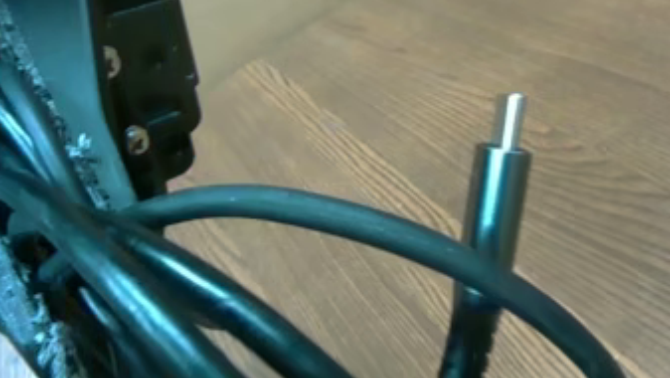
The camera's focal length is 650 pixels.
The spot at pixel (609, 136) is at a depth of 52.0 centimeters.
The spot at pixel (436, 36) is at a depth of 75.7 centimeters.
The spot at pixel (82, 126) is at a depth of 11.2 centimeters.
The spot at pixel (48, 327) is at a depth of 9.4 centimeters.
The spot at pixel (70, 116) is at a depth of 11.3 centimeters.
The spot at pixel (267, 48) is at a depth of 93.8 centimeters.
